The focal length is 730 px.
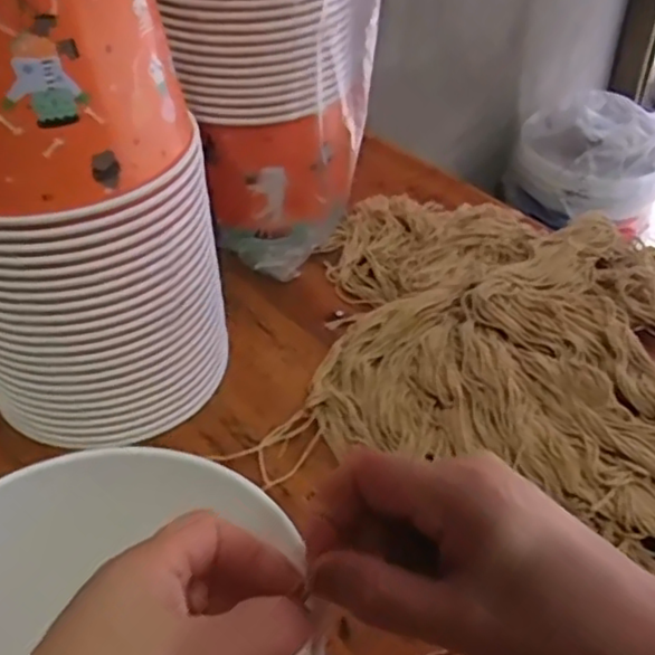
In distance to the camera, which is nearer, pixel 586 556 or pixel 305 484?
pixel 586 556

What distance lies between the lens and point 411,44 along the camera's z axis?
61.32 inches

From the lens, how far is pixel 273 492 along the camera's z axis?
0.467m

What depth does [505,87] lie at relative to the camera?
1594 mm

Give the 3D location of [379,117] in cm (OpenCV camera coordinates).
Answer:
(11.9, -47.7, 164.5)

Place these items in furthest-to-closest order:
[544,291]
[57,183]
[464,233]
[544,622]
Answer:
[464,233], [544,291], [57,183], [544,622]

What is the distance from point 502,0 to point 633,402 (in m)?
1.272

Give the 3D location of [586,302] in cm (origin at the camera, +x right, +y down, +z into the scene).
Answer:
(17.5, -1.7, 48.6)

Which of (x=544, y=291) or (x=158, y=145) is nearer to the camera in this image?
(x=158, y=145)

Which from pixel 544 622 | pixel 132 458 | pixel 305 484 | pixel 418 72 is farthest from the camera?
pixel 418 72

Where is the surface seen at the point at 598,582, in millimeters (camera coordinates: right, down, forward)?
(88, 83, 236)

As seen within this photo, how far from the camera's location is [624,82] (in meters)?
1.811

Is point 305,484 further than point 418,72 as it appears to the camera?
No

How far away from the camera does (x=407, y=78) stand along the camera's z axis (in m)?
1.605

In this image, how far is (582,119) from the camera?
52.06 inches

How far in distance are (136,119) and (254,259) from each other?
0.267 meters

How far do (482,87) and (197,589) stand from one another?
1525 mm

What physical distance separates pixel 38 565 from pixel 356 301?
35.5 cm

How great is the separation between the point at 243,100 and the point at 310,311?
17.2 cm

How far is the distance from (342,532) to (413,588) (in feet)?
0.103

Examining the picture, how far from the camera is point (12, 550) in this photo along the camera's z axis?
292 millimetres

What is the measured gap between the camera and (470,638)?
0.775 ft

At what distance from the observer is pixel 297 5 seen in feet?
1.674
